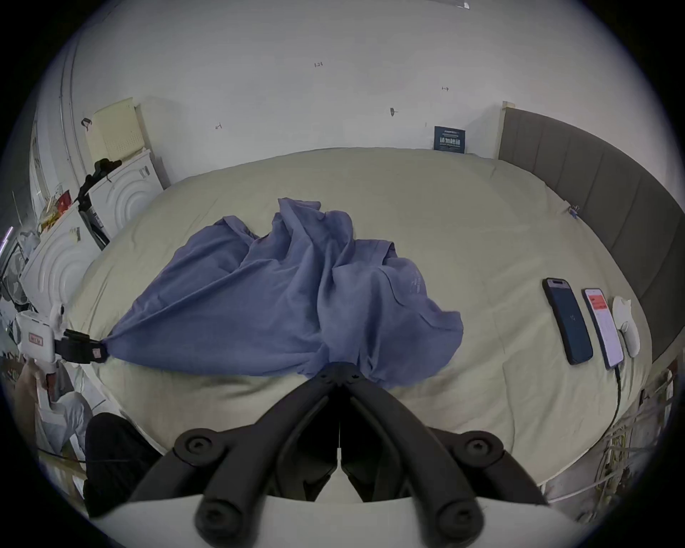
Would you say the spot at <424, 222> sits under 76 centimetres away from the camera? Yep.
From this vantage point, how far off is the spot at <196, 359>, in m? Approximately 0.171 metres.
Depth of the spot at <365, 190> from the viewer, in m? That's 0.451 metres.
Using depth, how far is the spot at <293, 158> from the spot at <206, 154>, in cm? Around 70.4 centimetres, point to point.
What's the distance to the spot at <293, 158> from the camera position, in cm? Around 82.2 centimetres.
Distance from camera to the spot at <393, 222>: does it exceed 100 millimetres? Yep.
